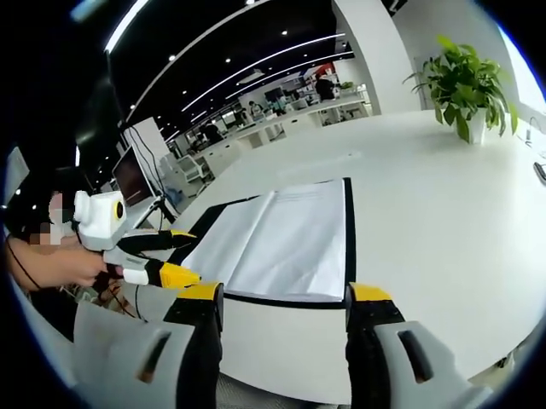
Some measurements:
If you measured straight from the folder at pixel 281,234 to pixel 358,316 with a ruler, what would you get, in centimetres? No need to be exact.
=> Somewhere around 27 cm.
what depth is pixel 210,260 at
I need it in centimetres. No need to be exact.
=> The camera is 36 cm from pixel 210,260.
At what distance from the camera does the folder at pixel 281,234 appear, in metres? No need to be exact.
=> 0.33 m.
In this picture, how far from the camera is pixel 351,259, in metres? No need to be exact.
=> Looks like 0.24 m.
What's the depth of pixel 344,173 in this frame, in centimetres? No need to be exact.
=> I'd estimate 45 cm.
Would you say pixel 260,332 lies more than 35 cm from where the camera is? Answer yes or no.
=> No
